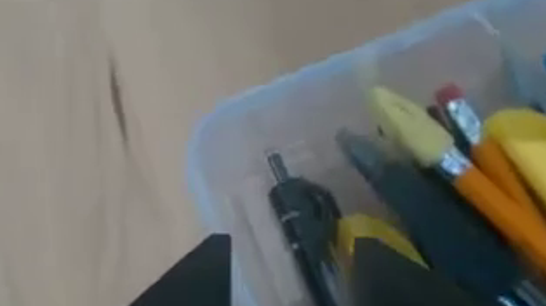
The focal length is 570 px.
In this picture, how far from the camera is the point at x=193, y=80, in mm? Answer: 164 mm
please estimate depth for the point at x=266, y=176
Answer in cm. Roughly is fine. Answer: 15 cm
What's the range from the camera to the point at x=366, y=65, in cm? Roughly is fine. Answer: 17 cm
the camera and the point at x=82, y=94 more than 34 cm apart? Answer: nope
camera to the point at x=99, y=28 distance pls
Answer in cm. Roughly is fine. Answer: 17 cm
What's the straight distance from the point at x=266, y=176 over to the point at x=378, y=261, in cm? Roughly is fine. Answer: 6 cm
